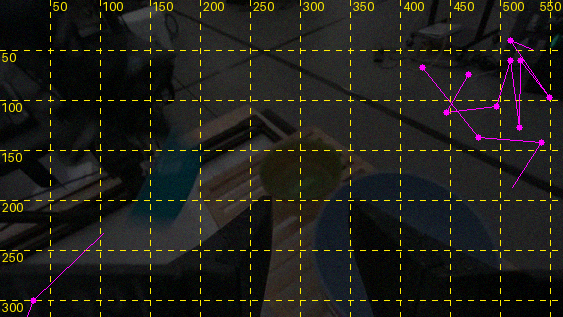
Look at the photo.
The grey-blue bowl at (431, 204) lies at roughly 28 cm from the camera.
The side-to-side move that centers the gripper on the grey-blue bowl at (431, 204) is 13 cm to the right.
